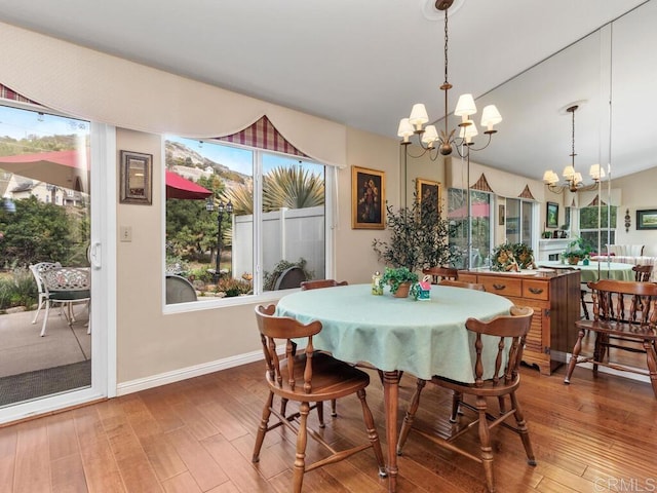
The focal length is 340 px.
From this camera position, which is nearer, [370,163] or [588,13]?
[588,13]

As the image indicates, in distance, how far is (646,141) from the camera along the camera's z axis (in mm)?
2836

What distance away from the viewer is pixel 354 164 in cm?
400

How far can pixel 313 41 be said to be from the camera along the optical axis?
264cm

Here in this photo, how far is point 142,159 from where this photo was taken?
2621mm

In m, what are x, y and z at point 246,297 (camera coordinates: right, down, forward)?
(-0.79, 0.49, 3.29)

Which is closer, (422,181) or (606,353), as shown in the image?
(606,353)

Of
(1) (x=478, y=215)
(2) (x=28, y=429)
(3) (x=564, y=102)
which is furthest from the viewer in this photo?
(1) (x=478, y=215)

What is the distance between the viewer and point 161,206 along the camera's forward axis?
8.98 feet

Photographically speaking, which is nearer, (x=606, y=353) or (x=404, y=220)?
(x=606, y=353)

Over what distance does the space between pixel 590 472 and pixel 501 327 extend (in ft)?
3.11

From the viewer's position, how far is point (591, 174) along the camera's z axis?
3.00 m

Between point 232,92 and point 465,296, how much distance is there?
98.2 inches

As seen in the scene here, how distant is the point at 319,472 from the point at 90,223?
2.27 meters

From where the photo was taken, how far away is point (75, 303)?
246 cm

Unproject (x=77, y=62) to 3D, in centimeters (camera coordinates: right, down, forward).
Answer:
(-163, -120, 222)

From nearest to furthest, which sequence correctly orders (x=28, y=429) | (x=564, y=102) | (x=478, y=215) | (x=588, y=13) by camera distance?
1. (x=28, y=429)
2. (x=588, y=13)
3. (x=564, y=102)
4. (x=478, y=215)

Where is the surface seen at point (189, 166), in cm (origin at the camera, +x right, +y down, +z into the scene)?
(-122, -70, 298)

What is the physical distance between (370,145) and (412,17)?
1698mm

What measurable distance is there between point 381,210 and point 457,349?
287 cm

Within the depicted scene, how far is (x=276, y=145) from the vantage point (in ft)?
10.8

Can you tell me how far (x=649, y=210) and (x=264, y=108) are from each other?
3421mm

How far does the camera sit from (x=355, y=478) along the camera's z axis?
1671 millimetres
